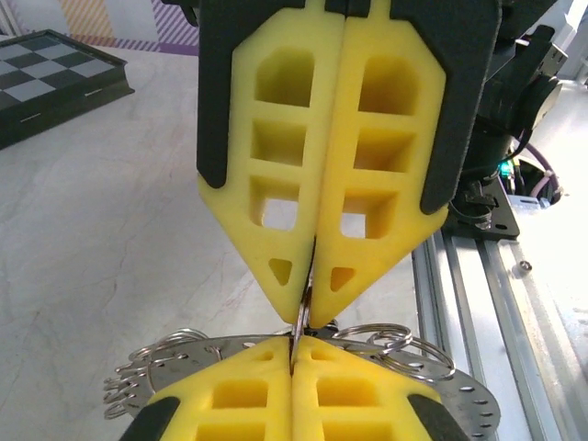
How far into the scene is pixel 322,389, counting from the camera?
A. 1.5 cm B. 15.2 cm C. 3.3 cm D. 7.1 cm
D.
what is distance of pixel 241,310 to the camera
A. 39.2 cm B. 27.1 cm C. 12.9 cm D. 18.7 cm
B.
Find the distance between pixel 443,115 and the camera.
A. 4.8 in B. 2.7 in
B.
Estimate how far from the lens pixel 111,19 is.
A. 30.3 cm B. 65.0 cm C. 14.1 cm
B.
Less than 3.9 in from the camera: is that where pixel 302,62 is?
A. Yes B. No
A.
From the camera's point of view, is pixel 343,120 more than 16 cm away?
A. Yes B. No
B.
